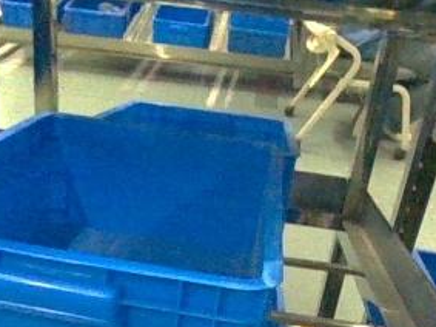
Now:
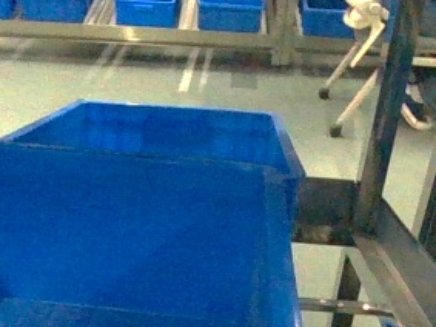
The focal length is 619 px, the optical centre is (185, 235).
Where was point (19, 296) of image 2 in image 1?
[94, 228]
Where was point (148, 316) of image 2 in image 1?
[184, 247]
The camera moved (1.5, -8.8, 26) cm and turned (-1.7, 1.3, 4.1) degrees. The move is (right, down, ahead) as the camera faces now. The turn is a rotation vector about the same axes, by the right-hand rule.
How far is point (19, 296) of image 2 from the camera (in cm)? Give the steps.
Match in image 1: (94, 228)
Lens distortion: small
Corrected for the turn = (94, 228) rotated by (1.7, -1.3, -4.1) degrees = (79, 217)
Parallax in y = 217 − 296 = -79 px
Pixels from centre = 217 − 235 = -18 px
Depth = (focal length × move down − pixels from centre × move ahead) / parallax = (619 × (-8.8) − (-18) × 26) / (-79) = (-5447.2 − (-468)) / (-79) = -4979.2 / (-79) = 63.0 cm
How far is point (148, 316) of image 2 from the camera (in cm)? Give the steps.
Match in image 1: (184, 247)
Lens distortion: small
Corrected for the turn = (184, 247) rotated by (1.7, -1.3, -4.1) degrees = (170, 229)
Parallax in y = 229 − 316 = -87 px
Pixels from centre = 229 − 235 = -6 px
Depth = (focal length × move down − pixels from centre × move ahead) / parallax = (619 × (-8.8) − (-6) × 26) / (-87) = (-5447.2 − (-156)) / (-87) = -5291.2 / (-87) = 60.8 cm
